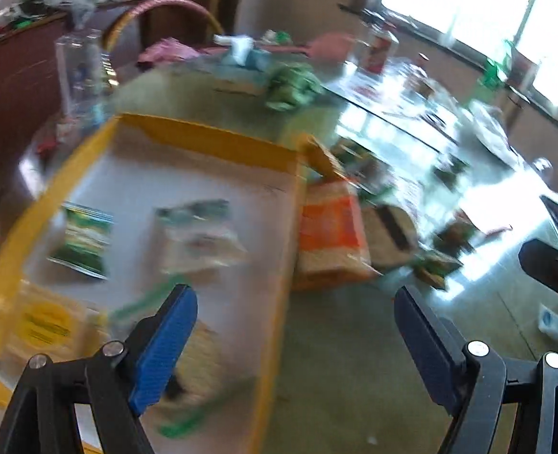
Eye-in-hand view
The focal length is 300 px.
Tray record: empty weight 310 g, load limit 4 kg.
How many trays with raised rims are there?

There is one tray with a raised rim.

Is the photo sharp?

No, the scene looks soft and blurry, especially the items in the tray.

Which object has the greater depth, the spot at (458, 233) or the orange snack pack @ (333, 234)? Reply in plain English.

That would be the spot at (458, 233).

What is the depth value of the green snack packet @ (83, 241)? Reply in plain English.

Around 210 mm.

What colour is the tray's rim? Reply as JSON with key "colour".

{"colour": "yellow"}

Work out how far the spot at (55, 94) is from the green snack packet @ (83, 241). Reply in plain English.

My estimate is 1108 mm.

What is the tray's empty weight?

310 g

